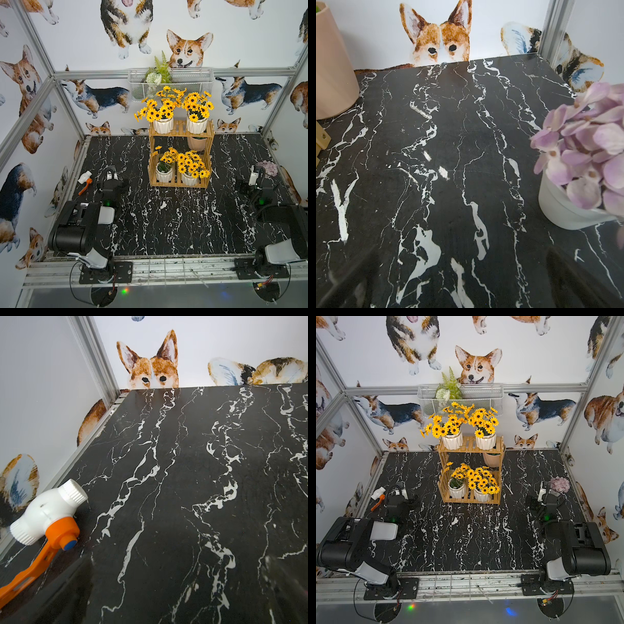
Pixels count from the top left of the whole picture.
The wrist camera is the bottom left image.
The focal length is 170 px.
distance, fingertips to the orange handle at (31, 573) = 15.7 cm
